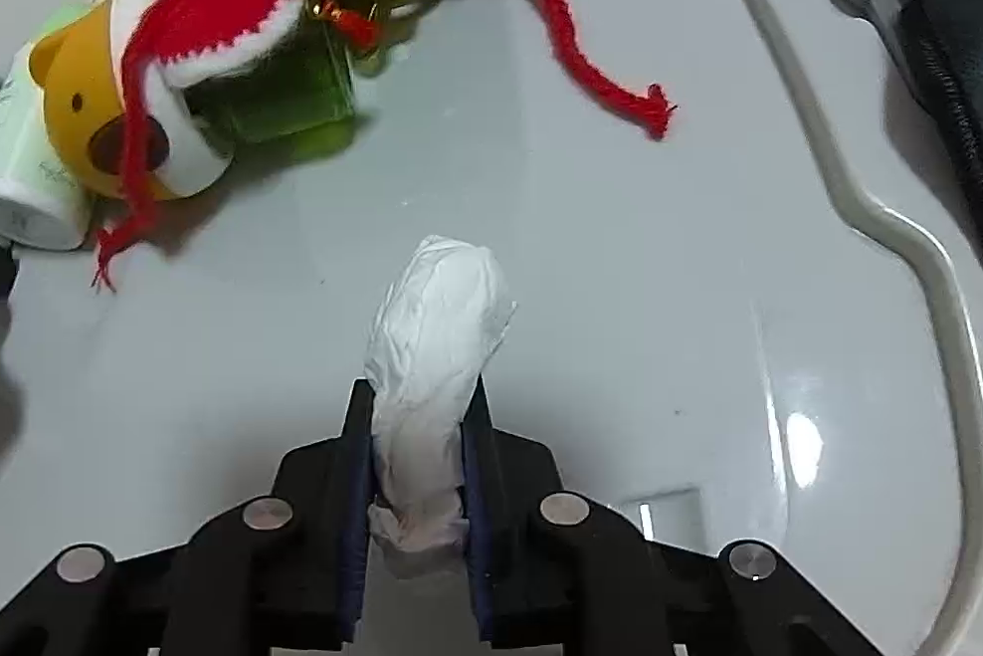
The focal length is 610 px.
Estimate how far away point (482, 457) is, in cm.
8.9
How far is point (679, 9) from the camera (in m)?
0.156
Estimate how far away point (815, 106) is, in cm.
13.0
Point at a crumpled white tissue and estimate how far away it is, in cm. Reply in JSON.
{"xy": [437, 343], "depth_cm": 10.7}
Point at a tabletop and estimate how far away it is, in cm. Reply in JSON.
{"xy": [760, 195], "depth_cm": 13.1}
